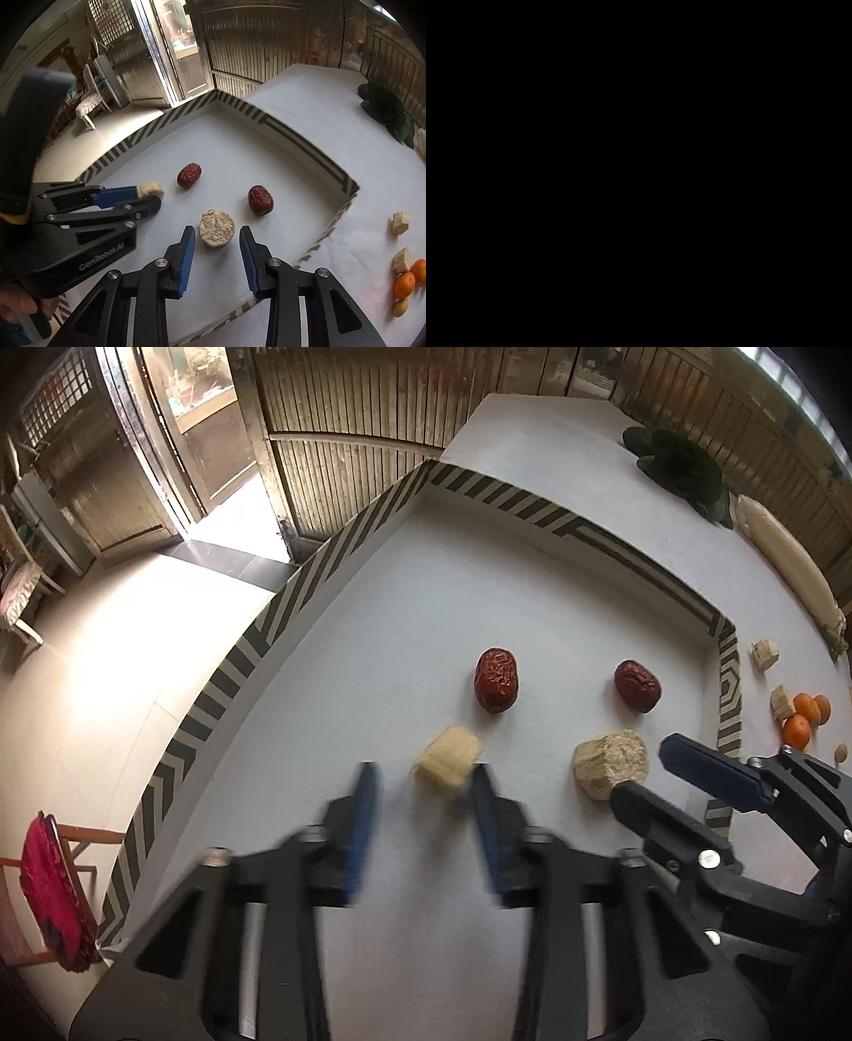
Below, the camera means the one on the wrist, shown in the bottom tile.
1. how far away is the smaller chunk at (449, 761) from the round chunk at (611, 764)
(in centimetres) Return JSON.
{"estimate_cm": 6.7}
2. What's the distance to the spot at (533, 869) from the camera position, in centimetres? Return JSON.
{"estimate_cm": 6.9}
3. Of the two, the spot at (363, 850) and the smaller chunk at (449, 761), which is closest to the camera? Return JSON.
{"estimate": "spot at (363, 850)"}
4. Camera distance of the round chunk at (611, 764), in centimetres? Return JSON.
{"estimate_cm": 11.4}
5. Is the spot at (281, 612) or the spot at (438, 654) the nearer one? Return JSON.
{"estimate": "spot at (281, 612)"}
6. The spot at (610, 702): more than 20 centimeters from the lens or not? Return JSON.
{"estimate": false}
